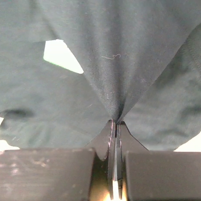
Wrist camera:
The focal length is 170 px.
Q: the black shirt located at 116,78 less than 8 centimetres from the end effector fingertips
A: yep
